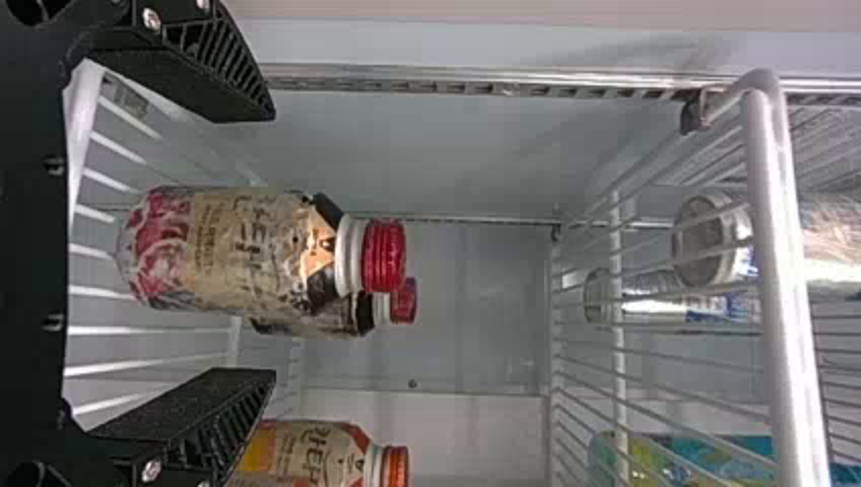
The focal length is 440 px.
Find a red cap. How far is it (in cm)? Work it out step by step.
Pixel: (384, 248)
Endpoints: (383, 222), (383, 291)
Apparent span = 291 - 222 = 69 px
Physical span ≈ 3.4 cm
Depth = focal length * physical span / apparent span = 440 * 3.4 / 69 = 21.7 cm
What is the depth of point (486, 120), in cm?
25.6
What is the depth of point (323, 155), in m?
0.32
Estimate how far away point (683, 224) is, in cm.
22.7
